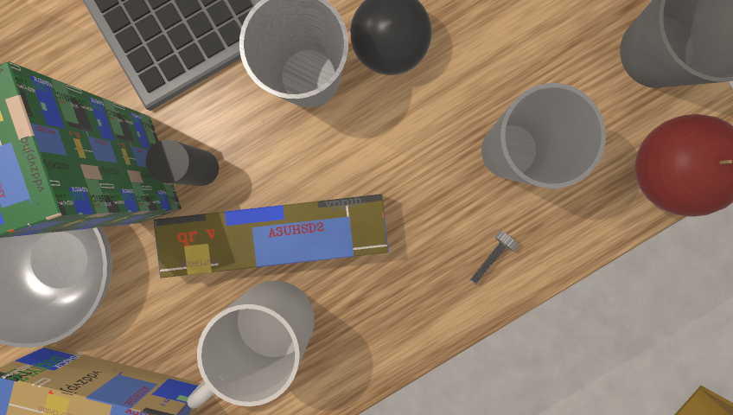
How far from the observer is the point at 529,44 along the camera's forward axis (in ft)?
1.561

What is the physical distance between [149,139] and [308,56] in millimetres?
148

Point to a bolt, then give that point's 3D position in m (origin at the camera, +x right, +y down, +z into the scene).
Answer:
(495, 254), at (0.108, 0.040, 0.466)

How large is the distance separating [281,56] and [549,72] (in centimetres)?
22.8

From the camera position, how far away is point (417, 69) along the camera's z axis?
1.561ft

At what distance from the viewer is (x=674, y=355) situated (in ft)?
4.566

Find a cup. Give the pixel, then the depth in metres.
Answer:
(295, 49), 0.464 metres

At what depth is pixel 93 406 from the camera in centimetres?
40.1

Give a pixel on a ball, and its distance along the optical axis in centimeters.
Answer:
[391,35], 41.2 centimeters

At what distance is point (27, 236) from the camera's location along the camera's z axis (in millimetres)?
471

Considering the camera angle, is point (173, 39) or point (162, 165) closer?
point (162, 165)

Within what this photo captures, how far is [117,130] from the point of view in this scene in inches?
15.58

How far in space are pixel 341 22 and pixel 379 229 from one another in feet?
0.524

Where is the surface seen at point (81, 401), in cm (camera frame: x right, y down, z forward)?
(-20.6, 14.0, 40.1)

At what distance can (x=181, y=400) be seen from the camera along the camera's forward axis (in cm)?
43.5

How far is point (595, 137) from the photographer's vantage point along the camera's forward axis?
0.374m

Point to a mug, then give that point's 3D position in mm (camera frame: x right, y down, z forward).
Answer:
[254, 346], at (-96, 119, 475)

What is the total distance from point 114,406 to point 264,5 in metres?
0.303

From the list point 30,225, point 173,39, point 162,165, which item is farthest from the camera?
point 173,39

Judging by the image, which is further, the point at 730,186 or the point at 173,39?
the point at 173,39

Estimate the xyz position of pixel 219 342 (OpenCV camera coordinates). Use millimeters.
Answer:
(-110, 101, 413)
